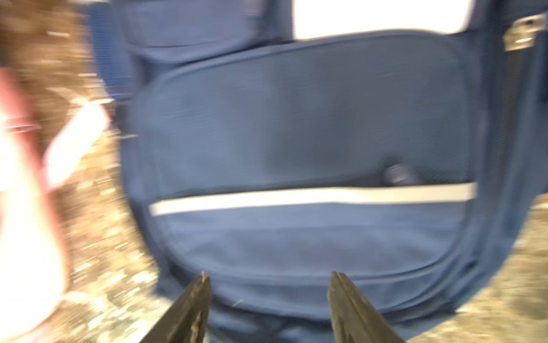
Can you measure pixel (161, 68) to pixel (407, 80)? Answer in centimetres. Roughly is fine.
18 cm

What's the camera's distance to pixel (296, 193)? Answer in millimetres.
It's roughly 147 mm from the lens.

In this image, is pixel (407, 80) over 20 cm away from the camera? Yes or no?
No

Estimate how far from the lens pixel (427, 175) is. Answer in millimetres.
Depth: 137 mm.

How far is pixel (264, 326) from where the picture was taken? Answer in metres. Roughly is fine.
Looks like 0.18 m.

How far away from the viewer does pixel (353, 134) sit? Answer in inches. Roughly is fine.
It's roughly 6 in from the lens.

